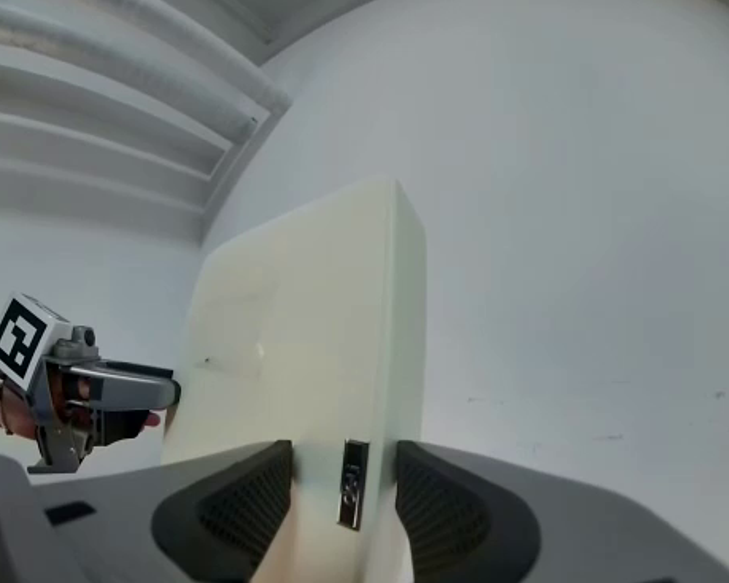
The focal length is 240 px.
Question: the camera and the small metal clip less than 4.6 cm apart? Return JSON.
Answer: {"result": false}

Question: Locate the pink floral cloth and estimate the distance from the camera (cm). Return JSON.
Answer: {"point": null, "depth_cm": null}

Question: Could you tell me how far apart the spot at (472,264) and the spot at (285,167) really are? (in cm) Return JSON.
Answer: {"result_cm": 63.7}

